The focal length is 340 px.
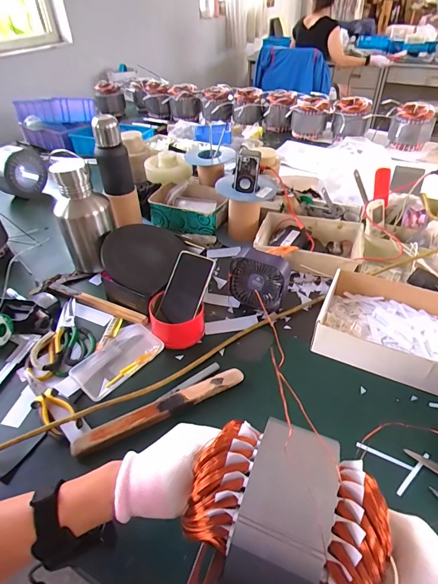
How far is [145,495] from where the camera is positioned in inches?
13.17

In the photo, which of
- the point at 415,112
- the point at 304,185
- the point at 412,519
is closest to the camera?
the point at 412,519

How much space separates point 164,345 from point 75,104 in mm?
1252

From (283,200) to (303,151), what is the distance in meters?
0.541

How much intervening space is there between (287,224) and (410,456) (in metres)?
0.589

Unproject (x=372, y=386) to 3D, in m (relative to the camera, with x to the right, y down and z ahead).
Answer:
(0.264, 0.162, 0.590)

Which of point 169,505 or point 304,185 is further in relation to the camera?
point 304,185

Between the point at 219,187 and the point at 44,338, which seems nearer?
the point at 44,338

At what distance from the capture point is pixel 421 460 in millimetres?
488

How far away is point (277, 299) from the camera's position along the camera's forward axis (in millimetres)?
705

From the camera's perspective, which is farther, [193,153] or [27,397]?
[193,153]

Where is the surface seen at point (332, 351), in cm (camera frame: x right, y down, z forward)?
(20.3, 10.6, 61.0)

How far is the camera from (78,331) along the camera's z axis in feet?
2.196

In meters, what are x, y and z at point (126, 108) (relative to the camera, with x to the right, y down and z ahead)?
(-0.516, -1.023, 1.909)

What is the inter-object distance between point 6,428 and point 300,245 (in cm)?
71.4

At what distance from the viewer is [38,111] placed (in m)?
1.382

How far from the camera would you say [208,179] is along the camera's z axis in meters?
1.053

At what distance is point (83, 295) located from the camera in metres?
0.743

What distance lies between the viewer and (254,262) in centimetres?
71.7

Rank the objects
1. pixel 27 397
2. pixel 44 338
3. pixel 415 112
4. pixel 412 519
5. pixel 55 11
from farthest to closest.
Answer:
pixel 55 11
pixel 415 112
pixel 44 338
pixel 27 397
pixel 412 519

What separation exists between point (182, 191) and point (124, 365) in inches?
23.94

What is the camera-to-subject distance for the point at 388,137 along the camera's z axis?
135.5 centimetres

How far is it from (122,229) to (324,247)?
1.642ft
